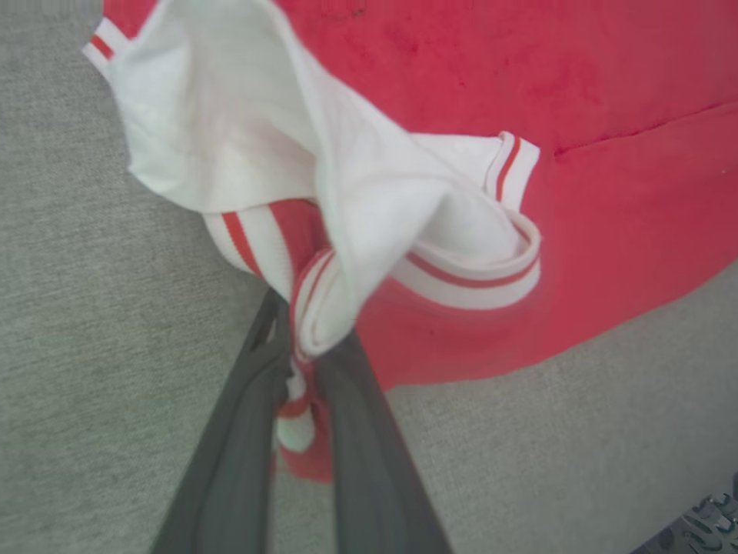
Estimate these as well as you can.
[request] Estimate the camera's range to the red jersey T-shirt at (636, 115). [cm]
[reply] 20.3 centimetres
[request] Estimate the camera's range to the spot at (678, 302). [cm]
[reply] 20.6 centimetres
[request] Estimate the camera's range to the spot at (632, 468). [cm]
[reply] 19.4 centimetres
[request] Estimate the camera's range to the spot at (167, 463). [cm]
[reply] 11.7 centimetres
